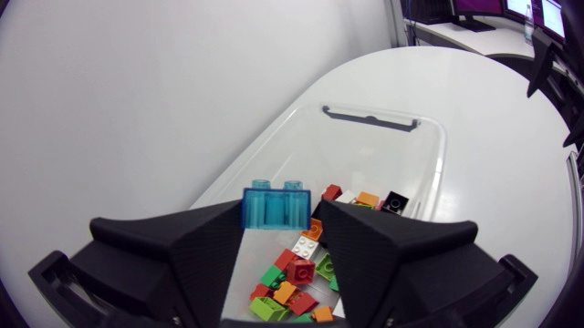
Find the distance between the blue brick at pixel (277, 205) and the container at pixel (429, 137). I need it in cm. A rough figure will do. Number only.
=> 18
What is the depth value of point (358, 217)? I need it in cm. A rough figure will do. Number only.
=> 7
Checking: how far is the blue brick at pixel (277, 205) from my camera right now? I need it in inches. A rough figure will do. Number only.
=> 4
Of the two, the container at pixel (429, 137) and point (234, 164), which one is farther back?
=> point (234, 164)
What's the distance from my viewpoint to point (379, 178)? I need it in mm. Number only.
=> 275
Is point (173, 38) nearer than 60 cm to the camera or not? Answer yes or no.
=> yes
